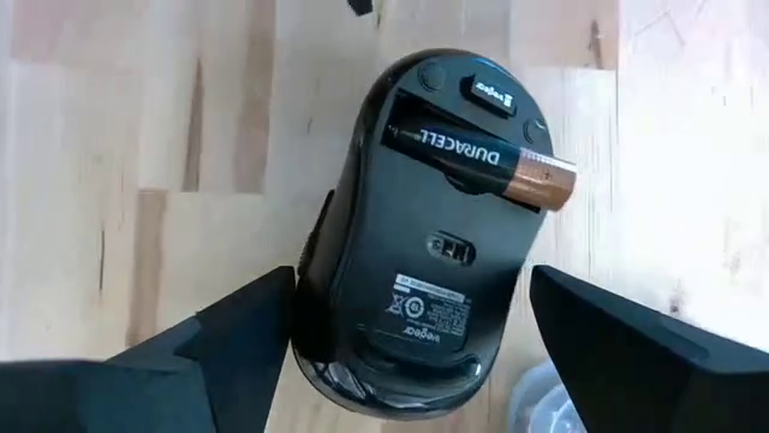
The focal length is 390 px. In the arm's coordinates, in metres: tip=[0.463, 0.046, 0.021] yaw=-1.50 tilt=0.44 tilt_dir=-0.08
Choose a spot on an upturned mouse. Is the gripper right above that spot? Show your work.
Upturned mouse: at (421, 229)
Going straight down, the gripper lands at: (421, 283)
Offset right in the picture ~ -0.003 m
Offset up in the picture ~ 0.014 m
Picture right, in the arm's axes = (cos(yaw), sin(yaw)) = (cos(-1.50), sin(-1.50)) = (0.071, -0.997)
Picture up, in the arm's axes = (-sin(yaw), cos(yaw)) = (0.997, 0.071)
Move = offset right * picture right + offset up * picture up = -0.003 * (0.071, -0.997) + 0.014 * (0.997, 0.071) = (0.014, 0.004) m
New position = tip + move = (0.463, 0.046) + (0.014, 0.004) = (0.477, 0.050) m
Distance to move = sqrt(0.014**2 + 0.004**2) = 0.015 m
Lined up (within 0.02 m)? 0.015 < 0.02, so yes
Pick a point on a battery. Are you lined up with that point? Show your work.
Battery: at (481, 154)
Going straight down, the gripper lands at: (421, 283)
Offset right in the picture ~ 0.011 m
Offset up in the picture ~ 0.032 m
Picture right, in the arm's axes = (cos(yaw), sin(yaw)) = (cos(-1.50), sin(-1.50)) = (0.071, -0.997)
Picture up, in the arm's axes = (-sin(yaw), cos(yaw)) = (0.997, 0.071)
Move = offset right * picture right + offset up * picture up = 0.011 * (0.071, -0.997) + 0.032 * (0.997, 0.071) = (0.033, -0.009) m
New position = tip + move = (0.463, 0.046) + (0.033, -0.009) = (0.496, 0.037) m
Distance to move = sqrt(0.033**2 + (-0.009)**2) = 0.034 m
Lined up (within 0.02 m)? 0.034 >= 0.02, so no
